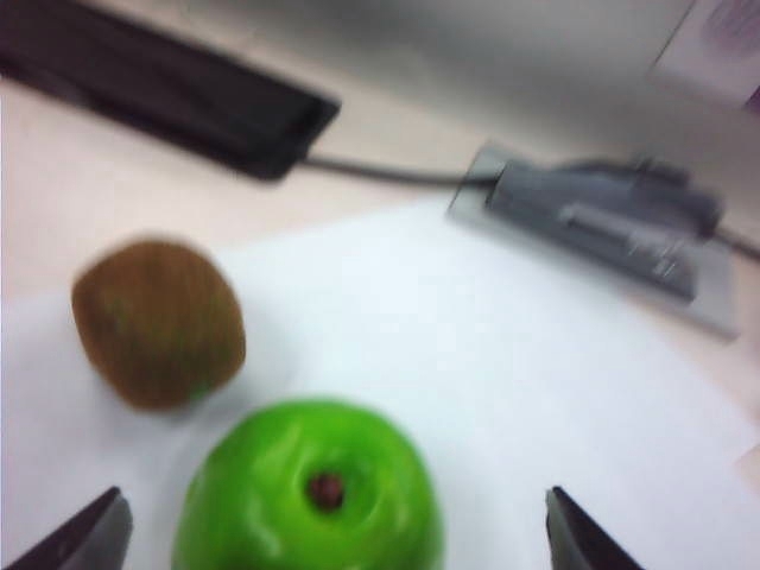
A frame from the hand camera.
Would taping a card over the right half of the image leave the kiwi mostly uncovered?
Yes
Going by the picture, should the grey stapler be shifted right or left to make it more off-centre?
Right
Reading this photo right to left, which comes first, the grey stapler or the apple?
The grey stapler
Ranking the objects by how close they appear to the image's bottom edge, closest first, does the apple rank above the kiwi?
Yes
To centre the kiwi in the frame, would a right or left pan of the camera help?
Left
